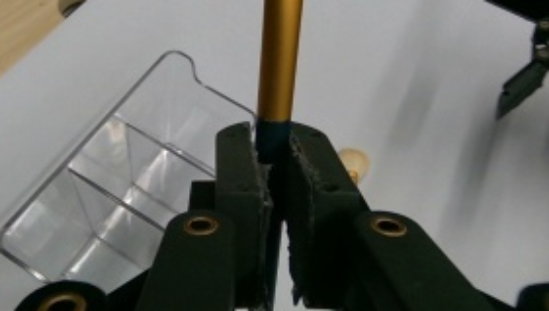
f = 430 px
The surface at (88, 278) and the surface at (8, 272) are 5 cm apart.
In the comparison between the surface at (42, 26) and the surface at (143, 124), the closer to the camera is the surface at (143, 124).
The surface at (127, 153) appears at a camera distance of 25 cm.
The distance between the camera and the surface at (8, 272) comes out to 25 cm.
